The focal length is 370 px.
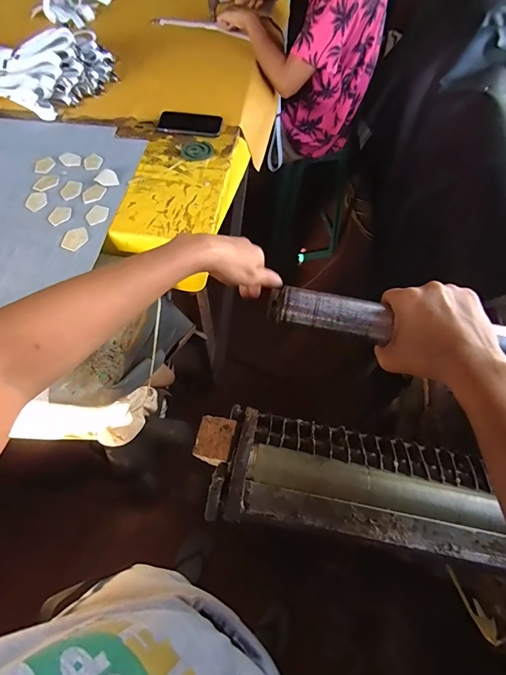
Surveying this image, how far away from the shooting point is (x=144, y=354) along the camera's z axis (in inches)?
29.24

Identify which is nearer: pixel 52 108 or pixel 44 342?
pixel 44 342

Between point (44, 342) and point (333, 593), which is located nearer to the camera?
point (44, 342)

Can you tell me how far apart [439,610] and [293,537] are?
1.611ft

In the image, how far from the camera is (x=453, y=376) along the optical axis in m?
0.29

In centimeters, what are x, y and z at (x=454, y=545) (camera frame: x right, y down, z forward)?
(17.1, 17.7, 31.5)

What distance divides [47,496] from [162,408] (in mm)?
424

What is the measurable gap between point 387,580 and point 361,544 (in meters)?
0.12

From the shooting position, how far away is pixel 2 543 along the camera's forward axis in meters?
0.89

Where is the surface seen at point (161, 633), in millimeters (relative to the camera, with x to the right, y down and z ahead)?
(-66, 211, 264)

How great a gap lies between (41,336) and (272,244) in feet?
4.77

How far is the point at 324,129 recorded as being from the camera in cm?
129.4

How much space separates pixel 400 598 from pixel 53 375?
1.19m

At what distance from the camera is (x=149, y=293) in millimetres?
336

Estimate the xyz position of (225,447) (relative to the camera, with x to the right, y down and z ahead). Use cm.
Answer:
(-2.7, 10.7, 36.0)

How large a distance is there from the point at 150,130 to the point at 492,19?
1102mm

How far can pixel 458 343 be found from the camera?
292mm

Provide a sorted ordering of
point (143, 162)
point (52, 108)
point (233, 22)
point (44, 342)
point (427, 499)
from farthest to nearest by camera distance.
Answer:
1. point (233, 22)
2. point (52, 108)
3. point (143, 162)
4. point (427, 499)
5. point (44, 342)

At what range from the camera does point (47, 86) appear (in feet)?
2.98

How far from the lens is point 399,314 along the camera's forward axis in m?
0.33

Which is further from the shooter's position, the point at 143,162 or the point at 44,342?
the point at 143,162

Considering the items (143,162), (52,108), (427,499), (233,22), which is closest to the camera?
(427,499)

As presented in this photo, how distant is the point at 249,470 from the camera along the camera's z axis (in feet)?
1.07
